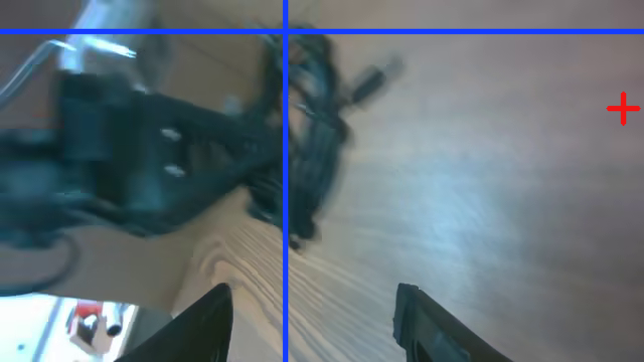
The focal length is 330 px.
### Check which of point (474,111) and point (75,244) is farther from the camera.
It would be point (75,244).

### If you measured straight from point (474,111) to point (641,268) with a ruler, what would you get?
~0.171 m

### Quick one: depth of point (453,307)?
I'd say 0.260 m.

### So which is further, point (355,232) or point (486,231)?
Point (355,232), it's more distant.

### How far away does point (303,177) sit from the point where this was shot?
About 0.147 m from the camera.

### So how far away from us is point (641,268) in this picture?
Roughly 0.182 m from the viewpoint.

